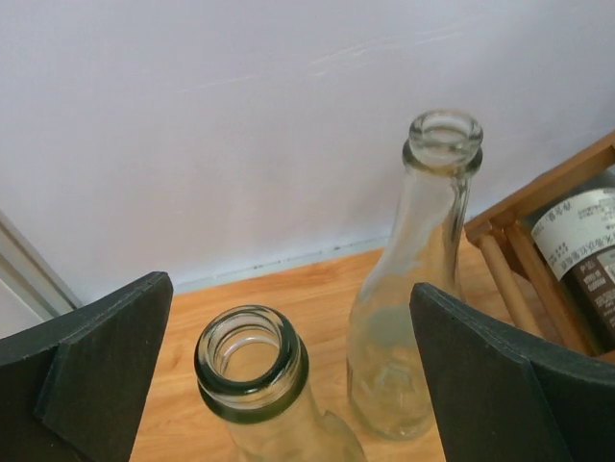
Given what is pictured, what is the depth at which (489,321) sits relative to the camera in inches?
4.07

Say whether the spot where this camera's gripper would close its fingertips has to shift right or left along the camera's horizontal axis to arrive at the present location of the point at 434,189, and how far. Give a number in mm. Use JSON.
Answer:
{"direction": "right", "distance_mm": 60}

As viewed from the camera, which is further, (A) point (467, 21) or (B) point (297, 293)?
(B) point (297, 293)

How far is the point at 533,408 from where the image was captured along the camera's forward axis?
73mm

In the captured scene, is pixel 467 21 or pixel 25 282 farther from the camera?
pixel 25 282

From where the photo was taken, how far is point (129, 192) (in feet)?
1.320

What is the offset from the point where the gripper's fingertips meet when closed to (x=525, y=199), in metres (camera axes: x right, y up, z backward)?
(0.158, 0.042, -0.145)

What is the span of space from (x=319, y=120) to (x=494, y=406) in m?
0.341

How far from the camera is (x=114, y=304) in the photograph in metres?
0.109

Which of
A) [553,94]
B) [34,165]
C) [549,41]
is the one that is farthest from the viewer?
[553,94]

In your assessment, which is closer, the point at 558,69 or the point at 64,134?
the point at 64,134

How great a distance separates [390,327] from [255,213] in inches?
9.79

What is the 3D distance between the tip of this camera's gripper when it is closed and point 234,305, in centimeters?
33.9

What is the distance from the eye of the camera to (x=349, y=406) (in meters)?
0.382

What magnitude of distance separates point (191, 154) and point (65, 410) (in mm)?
332

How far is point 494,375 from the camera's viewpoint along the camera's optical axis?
3.44 inches

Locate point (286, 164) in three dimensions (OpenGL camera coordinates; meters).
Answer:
(-0.022, 0.068, -0.424)

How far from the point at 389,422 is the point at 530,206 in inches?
7.87

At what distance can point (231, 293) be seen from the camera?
48.5 centimetres

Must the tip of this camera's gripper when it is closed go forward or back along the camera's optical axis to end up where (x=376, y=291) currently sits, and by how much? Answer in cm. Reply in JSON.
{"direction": "forward", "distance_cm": 9.8}

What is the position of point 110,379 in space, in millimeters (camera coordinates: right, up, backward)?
(-49, -37, -101)

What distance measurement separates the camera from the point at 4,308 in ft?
1.299

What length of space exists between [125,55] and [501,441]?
340mm

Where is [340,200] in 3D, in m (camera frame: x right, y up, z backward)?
(0.037, 0.035, -0.480)

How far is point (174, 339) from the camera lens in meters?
0.449

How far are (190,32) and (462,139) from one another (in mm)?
238

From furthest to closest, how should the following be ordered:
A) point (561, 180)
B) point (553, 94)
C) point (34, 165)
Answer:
point (553, 94) > point (34, 165) > point (561, 180)
